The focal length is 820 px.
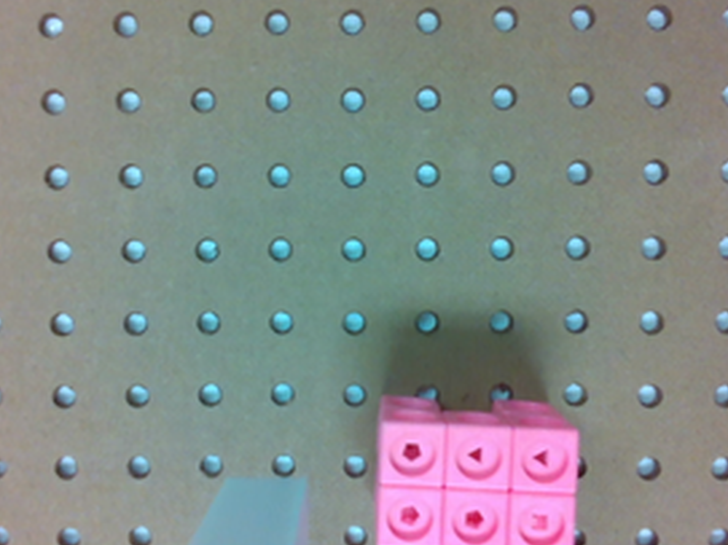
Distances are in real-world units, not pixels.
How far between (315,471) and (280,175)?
0.340ft

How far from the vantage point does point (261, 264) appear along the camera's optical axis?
11.12 inches

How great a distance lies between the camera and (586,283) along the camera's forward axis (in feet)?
0.925

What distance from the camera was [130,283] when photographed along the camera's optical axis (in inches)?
11.15

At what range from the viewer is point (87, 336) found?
0.284 metres

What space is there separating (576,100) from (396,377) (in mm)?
112

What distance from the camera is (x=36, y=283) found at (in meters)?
0.284

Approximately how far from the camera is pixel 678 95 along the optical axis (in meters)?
0.278

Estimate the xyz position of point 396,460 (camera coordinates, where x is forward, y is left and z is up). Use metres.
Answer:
(0.247, -0.010, -0.057)

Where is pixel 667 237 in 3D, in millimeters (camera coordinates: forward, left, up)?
(281, -102, 12)

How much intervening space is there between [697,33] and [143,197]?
19.2 centimetres

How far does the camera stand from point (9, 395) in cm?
28.6

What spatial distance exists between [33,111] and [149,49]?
45 mm

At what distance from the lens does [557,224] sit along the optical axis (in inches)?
11.06

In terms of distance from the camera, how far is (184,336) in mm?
284

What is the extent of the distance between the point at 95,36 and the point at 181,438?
14.0cm

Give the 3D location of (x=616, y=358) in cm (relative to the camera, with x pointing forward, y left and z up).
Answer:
(28.4, -8.6, -2.9)

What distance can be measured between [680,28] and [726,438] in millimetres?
139
